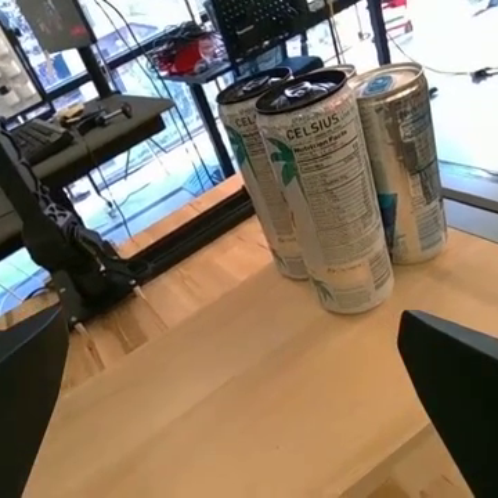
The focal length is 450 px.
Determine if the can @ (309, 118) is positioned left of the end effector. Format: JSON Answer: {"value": false}
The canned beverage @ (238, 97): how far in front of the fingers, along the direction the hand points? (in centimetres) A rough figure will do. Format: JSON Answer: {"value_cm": 22}
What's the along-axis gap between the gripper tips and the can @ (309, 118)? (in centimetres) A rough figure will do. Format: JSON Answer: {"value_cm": 15}
